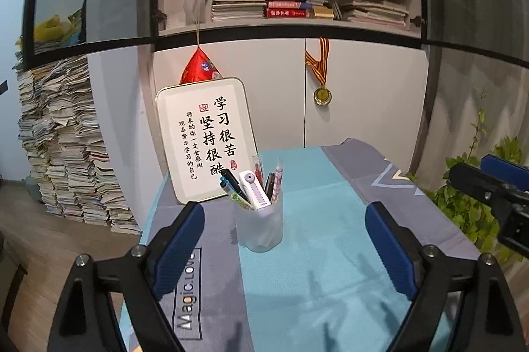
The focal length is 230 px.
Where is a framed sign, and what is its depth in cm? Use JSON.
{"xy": [205, 124], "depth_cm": 43.9}
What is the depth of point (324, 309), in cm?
23.1
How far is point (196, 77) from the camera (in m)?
0.586
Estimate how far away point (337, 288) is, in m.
0.261
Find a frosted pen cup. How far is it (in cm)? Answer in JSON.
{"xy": [258, 227], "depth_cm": 29.9}
